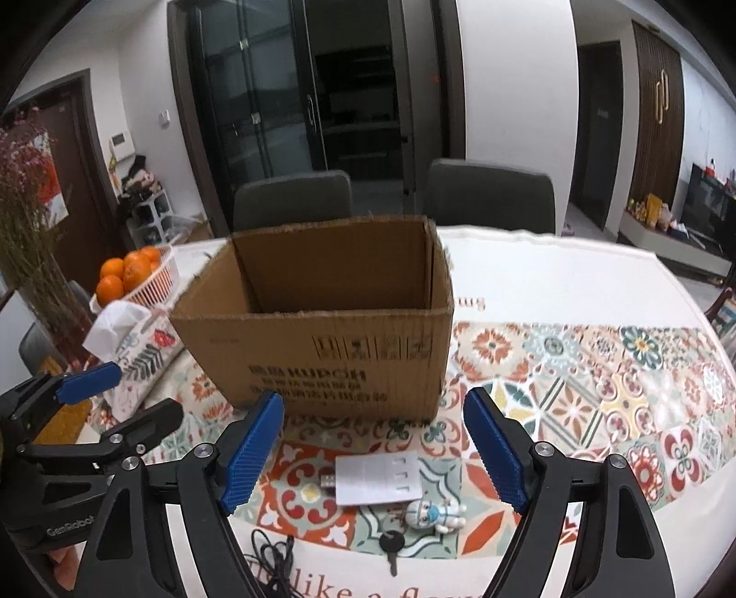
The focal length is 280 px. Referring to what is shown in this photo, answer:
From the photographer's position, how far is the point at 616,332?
316mm

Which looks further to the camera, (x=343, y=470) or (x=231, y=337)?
(x=343, y=470)

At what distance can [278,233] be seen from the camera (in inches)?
11.58

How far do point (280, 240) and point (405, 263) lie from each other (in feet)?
0.467

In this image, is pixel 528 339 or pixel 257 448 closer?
pixel 257 448

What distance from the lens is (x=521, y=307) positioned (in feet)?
1.252

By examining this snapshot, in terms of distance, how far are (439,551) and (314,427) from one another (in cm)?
17.8

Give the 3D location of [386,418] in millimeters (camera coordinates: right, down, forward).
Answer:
(14, 102, 271)

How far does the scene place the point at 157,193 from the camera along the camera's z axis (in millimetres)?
1338

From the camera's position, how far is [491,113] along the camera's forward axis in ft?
3.159

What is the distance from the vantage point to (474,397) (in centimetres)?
10.3

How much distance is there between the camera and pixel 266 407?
0.324ft

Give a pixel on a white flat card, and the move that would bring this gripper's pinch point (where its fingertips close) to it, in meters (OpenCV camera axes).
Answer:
[377, 476], offset (0.004, 0.103, 0.092)

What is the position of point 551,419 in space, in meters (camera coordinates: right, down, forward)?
(0.195, 0.111, 0.248)

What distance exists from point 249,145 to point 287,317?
1661 millimetres

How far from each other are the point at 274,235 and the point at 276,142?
4.637ft

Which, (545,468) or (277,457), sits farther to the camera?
(277,457)

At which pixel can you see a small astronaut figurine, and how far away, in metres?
(435, 511), 0.184 metres

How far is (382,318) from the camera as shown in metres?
0.173

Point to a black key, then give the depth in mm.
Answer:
[391, 547], 178 mm
